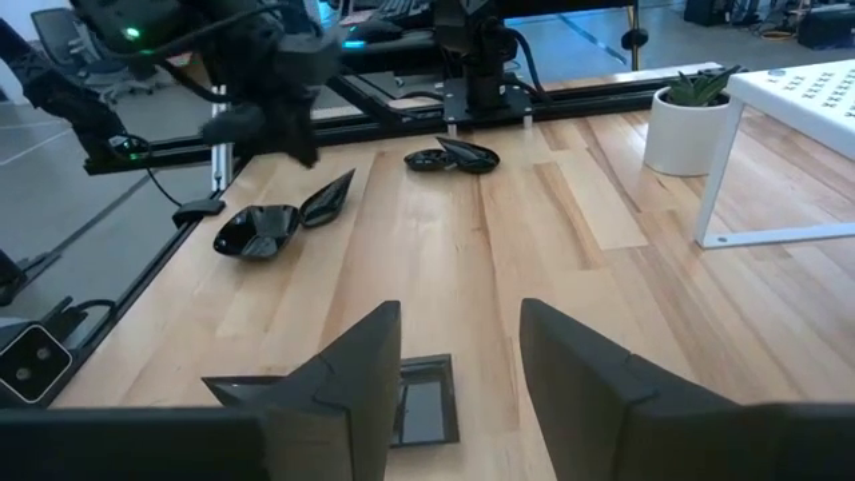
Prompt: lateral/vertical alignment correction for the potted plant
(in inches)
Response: Right: 10.1 inches; up: 1.4 inches.

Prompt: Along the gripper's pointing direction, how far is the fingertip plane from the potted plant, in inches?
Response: Around 14.1 inches.

